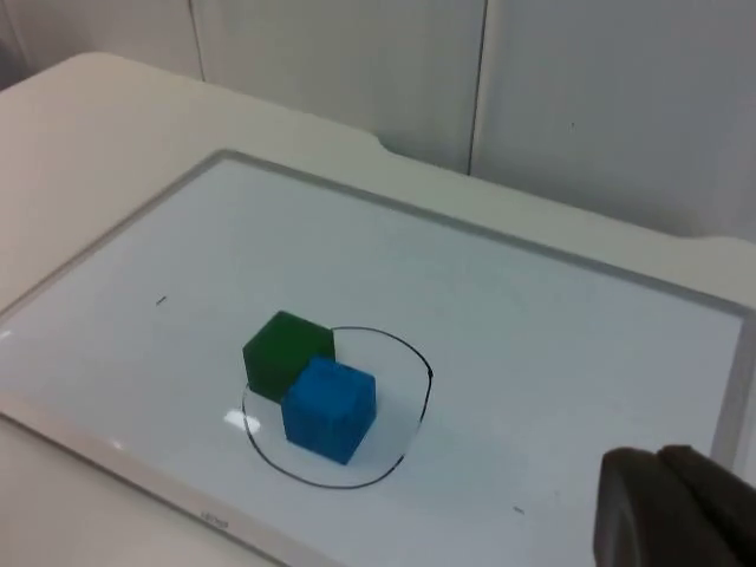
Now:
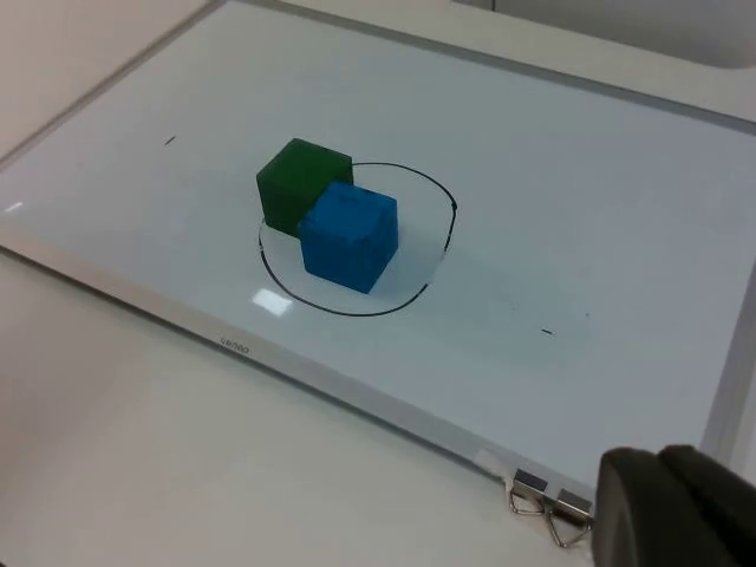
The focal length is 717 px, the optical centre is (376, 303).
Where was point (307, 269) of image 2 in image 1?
[288, 438]
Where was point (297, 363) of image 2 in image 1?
[274, 539]
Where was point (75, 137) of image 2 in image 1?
[71, 295]
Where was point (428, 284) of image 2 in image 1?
[404, 455]
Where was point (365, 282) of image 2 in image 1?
[344, 453]
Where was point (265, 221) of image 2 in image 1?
[248, 386]
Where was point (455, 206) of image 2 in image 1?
[431, 373]
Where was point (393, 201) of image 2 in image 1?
[372, 377]
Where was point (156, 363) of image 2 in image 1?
[137, 537]
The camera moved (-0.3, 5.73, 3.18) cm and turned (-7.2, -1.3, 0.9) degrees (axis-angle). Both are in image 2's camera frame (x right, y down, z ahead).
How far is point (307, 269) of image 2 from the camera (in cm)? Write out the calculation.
Match in image 1: (288, 438)
Lens distortion: small
Without the rotation = (288, 438) rotated by (7.2, 1.3, -0.9) degrees = (307, 347)
Disparity in y = 347 - 269 = 78 px
Pixels from centre = 347 - 303 = 44 px
Depth = (focal length * move down - pixels from centre * move ahead) / disparity = (717 * 5.73 - 44 * 3.18) / 78 = (4108.41 - 139.92) / 78 = 3968.49 / 78 = 50.9 cm
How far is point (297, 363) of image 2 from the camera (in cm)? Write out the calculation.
Match in image 1: (274, 539)
Lens distortion: small
Without the rotation = (274, 539) rotated by (7.2, 1.3, -0.9) degrees = (296, 443)
Disparity in y = 443 - 363 = 80 px
Pixels from centre = 443 - 303 = 140 px
Depth = (focal length * move down - pixels from centre * move ahead) / disparity = (717 * 5.73 - 140 * 3.18) / 80 = (4108.41 - 445.2) / 80 = 3663.21 / 80 = 45.8 cm
